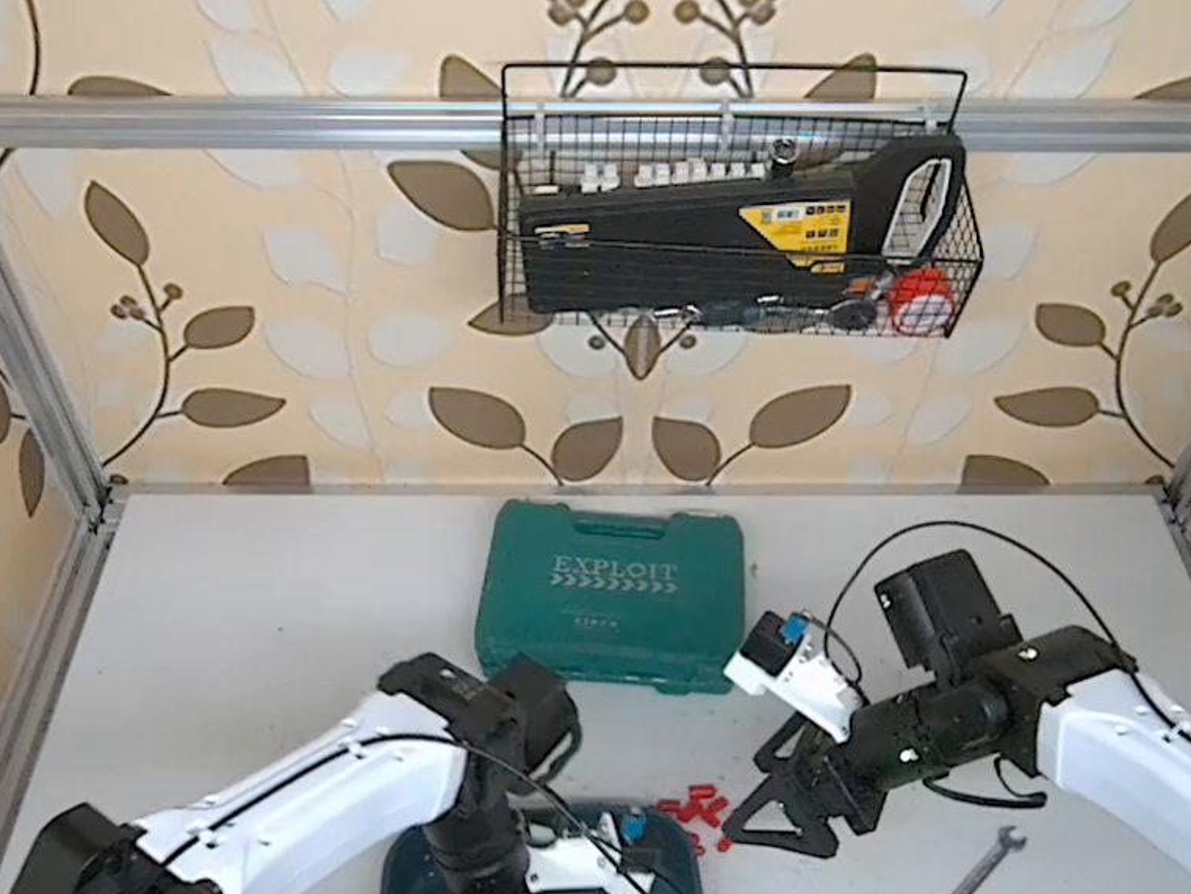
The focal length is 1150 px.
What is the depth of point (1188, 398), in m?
1.173
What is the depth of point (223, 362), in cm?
114.0
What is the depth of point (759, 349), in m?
1.135
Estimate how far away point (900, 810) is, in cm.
75.7
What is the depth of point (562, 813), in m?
0.755
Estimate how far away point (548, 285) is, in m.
0.875
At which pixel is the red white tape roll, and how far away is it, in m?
(922, 298), 0.875 m
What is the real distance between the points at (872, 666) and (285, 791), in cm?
39.4
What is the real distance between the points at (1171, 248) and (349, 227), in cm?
73.9
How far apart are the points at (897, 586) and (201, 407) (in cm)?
76.6
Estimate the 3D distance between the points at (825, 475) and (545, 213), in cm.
52.7
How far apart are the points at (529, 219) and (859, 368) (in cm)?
44.6
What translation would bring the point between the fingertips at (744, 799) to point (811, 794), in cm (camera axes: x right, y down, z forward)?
3.0, -1.8, -8.9
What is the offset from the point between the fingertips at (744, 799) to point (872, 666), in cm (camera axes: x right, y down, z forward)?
7.1, -10.0, -8.2
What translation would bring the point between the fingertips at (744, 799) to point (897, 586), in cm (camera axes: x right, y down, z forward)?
8.2, -15.2, -10.0
